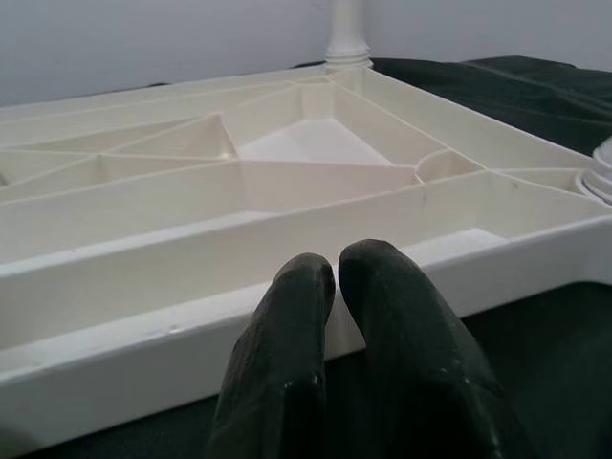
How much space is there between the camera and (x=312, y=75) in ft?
1.11

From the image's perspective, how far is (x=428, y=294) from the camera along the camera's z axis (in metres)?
0.07

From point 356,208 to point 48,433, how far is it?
0.12 meters

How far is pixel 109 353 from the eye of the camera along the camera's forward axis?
0.10 metres

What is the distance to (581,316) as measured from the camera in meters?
0.13

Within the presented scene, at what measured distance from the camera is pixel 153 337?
0.320 ft

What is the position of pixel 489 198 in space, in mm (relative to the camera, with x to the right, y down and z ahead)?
(78, -11, 165)

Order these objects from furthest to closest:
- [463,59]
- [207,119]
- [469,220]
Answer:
1. [463,59]
2. [207,119]
3. [469,220]

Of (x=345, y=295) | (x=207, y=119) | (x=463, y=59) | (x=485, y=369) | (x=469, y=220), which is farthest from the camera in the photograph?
(x=463, y=59)

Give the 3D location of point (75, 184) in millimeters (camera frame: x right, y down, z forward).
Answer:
(-118, -21, 197)

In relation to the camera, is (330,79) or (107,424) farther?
(330,79)

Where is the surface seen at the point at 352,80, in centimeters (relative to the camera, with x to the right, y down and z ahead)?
(4.0, -12.6, 33.8)

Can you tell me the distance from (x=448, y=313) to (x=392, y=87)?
9.93 inches

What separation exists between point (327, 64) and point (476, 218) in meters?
0.27

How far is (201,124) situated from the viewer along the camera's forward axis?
0.803 feet

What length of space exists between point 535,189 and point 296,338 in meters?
0.13

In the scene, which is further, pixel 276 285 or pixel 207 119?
pixel 207 119

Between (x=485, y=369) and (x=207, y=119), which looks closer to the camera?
(x=485, y=369)

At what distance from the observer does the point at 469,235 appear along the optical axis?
0.17m

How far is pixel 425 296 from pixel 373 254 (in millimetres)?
17

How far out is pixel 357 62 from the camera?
1.293 feet

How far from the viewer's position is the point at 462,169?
0.602ft

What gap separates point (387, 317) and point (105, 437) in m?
0.09
